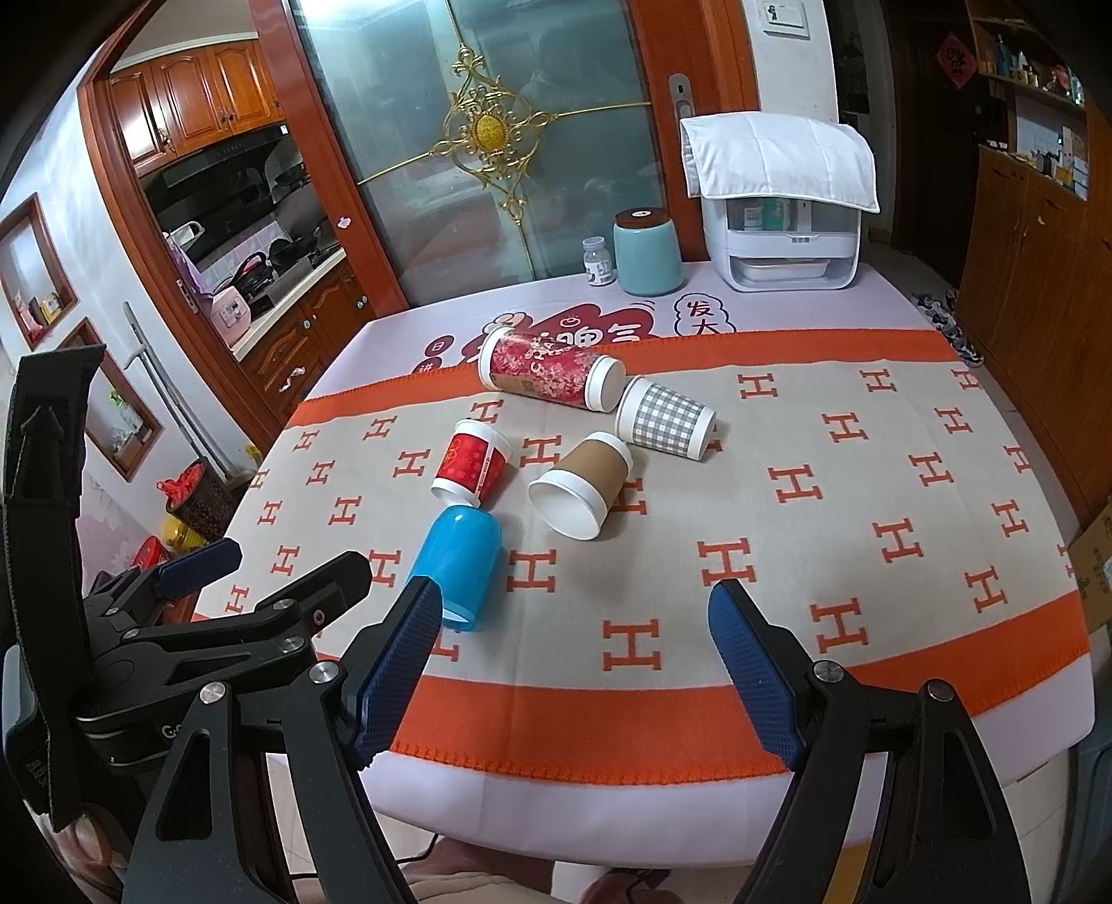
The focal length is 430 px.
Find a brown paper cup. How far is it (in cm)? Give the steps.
Location: (573, 497)
Edges: (547, 523), (630, 454)
Size in pixels = √((630 − 547)² + (523 − 454)²) = 108 px
Actual size ≈ 10.4 cm
Depth = focal length × actual size ÷ size in pixels = 430 × 10.4 ÷ 108 = 41.4 cm
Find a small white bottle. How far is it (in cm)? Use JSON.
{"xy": [596, 259], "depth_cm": 70.6}
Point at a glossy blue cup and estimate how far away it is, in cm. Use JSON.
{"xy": [461, 551], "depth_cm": 35.9}
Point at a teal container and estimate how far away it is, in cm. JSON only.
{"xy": [646, 246], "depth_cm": 61.2}
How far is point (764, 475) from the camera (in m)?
0.406
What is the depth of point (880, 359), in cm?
47.6
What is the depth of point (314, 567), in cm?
45.3
